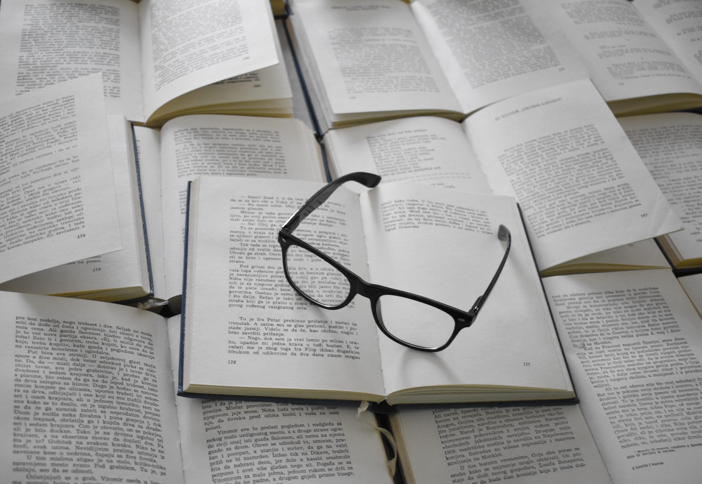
Edge to edge, the white page near (x=267, y=295) spans 12.6cm.
The white page near (x=267, y=295) and the eyeglasses near (x=385, y=302) are 8.0cm apart.
A straight line from the open book near (x=350, y=339) to the eyeglass lens near (x=415, y=321) would be 4.5cm long.
In this image, the depth of the open book near (x=350, y=339) is roughly 43.9cm.
Seen from the camera, the white page near (x=267, y=295) lies at a depth of 44.3cm.
